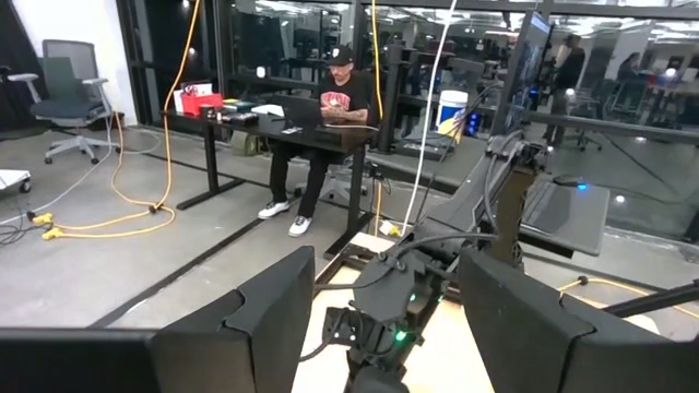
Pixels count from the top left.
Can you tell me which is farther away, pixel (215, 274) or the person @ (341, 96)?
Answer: person @ (341, 96)
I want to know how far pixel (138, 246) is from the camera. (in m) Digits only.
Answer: 2.43
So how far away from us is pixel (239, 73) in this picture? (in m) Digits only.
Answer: 4.30
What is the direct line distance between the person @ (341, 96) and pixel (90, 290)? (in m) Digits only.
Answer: 2.17
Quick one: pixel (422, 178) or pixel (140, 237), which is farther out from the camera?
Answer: pixel (140, 237)
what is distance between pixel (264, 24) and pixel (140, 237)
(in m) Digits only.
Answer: 2.77
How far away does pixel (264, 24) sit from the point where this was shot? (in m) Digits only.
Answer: 4.02
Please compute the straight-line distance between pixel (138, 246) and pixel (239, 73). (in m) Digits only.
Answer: 2.64
